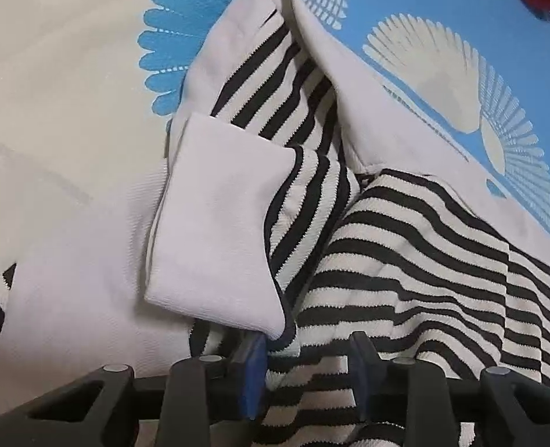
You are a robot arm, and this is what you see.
* **the point at (x=282, y=181) z distance from camera (millimetres):** 200
* **front-most of the point at (x=167, y=125), the point at (x=47, y=313):** point at (x=47, y=313)
* **nearest pick (the point at (x=39, y=320), the point at (x=176, y=20)):** point at (x=39, y=320)
* **depth at the point at (x=313, y=100) (millimetres):** 240
* **the point at (x=313, y=100) to the point at (x=39, y=320) straight line (millimetres):** 181
* **the point at (x=288, y=188) depth (from camera) (millimetres):** 201
* **range the point at (x=167, y=125) to the point at (x=47, y=313) (millimetres):** 100
